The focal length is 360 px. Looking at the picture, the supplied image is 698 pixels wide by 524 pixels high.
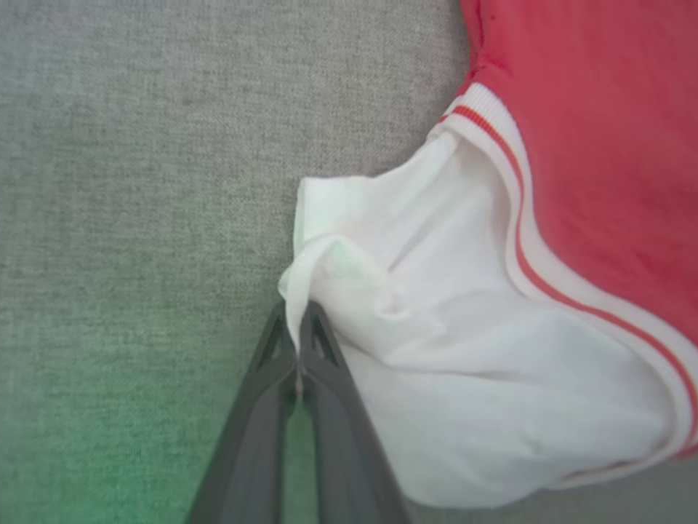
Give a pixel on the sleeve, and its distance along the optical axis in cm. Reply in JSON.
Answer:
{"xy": [457, 364], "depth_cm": 10.3}

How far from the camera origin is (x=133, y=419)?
0.082 m

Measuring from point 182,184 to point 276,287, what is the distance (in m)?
0.037

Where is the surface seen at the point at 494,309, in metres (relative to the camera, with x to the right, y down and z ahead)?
(0.043, 0.014, 0.114)

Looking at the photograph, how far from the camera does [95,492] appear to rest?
0.078m

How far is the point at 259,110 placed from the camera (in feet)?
0.312

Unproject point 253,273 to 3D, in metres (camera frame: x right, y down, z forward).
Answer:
(-0.025, 0.003, 0.092)

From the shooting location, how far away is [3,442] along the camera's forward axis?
72 mm

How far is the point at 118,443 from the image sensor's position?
8.0 centimetres

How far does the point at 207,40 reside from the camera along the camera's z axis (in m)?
0.093

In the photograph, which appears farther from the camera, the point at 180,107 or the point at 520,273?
the point at 520,273

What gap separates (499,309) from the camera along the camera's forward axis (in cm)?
11.4

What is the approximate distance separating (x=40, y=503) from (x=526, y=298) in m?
0.143

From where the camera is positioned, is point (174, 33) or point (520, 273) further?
point (520, 273)

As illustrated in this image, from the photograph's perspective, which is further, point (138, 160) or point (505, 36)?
point (505, 36)

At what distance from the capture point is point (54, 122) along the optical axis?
0.258 feet

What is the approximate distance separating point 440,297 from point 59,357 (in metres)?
0.103

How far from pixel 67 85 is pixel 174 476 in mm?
104
